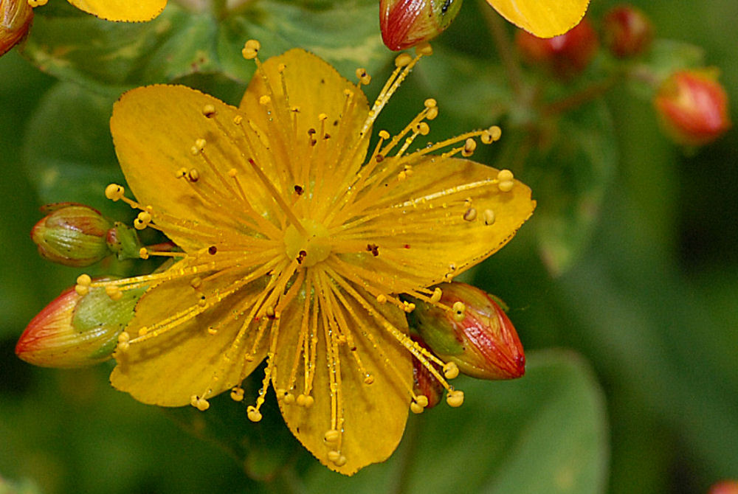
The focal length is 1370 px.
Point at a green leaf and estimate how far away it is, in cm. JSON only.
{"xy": [570, 181], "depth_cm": 8.4}
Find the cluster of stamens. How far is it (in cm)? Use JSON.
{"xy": [306, 241], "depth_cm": 6.7}
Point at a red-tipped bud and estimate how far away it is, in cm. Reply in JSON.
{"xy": [77, 328], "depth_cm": 6.3}
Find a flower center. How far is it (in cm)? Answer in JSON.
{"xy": [307, 243], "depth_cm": 6.7}
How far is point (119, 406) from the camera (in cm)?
9.0
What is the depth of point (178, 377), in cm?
6.3
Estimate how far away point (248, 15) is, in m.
0.074
